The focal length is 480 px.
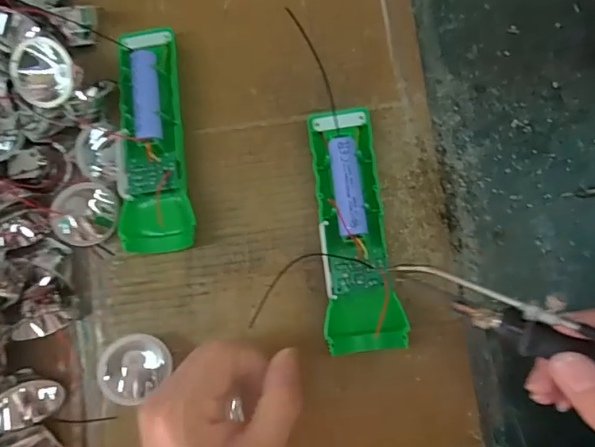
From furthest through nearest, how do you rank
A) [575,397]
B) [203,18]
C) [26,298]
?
[203,18], [26,298], [575,397]

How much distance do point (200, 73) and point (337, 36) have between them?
0.103 meters

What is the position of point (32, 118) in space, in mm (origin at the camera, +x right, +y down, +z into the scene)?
(-182, -72, 333)

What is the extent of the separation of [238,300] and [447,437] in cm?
16.5

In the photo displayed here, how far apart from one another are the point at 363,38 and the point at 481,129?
0.344ft

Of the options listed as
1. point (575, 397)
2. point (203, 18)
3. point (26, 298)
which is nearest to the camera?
point (575, 397)

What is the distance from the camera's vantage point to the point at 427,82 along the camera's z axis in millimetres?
335

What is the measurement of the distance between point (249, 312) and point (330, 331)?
62 millimetres

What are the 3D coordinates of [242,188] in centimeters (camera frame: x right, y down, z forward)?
(-3.9, -2.5, 34.7)

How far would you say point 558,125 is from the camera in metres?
0.324

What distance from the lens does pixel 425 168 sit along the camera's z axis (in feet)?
1.077

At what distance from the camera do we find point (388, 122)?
0.334m

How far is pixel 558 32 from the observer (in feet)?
1.062

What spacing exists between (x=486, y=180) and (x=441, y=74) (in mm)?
82

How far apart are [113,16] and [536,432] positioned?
40.9 centimetres

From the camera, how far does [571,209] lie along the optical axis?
12.54 inches

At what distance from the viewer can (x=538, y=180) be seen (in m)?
0.323

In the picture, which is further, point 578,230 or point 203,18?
point 203,18

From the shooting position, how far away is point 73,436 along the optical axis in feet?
1.061

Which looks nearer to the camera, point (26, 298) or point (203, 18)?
point (26, 298)

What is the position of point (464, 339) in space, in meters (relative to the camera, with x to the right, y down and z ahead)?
(0.109, 0.076, 0.311)

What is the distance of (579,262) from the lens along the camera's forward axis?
315mm

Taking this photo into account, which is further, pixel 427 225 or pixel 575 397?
pixel 427 225
